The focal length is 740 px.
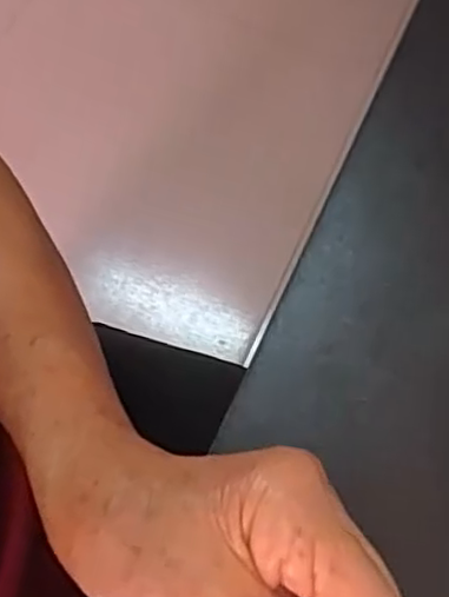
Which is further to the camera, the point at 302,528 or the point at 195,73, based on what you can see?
the point at 195,73

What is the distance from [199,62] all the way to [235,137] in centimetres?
23.5

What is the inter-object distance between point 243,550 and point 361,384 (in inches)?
3.82

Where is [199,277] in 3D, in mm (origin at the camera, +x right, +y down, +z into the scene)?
(-53, -48, 1630)

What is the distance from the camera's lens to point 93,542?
0.747 feet

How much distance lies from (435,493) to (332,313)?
0.077 meters

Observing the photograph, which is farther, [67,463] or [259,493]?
[67,463]

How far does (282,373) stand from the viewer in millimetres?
289

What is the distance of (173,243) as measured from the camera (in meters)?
1.791

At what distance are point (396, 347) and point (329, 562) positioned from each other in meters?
0.106

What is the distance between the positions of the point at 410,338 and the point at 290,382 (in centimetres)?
5.2

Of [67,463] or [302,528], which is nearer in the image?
[302,528]

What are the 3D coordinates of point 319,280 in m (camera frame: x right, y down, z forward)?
(0.039, -0.007, 0.302)

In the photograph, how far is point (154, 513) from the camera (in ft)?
0.725

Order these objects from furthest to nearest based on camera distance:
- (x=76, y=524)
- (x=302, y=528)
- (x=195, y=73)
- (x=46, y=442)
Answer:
1. (x=195, y=73)
2. (x=46, y=442)
3. (x=76, y=524)
4. (x=302, y=528)

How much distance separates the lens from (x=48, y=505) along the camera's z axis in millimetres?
243

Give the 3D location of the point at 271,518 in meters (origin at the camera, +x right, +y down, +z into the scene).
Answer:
(0.013, 0.060, 0.210)

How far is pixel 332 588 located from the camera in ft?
0.686

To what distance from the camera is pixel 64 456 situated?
0.251m

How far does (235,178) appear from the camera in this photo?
1610 mm

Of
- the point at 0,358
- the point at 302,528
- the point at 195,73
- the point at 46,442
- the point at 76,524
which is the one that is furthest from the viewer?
the point at 195,73

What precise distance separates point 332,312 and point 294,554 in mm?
112

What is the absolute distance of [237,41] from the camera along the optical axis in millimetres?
1624
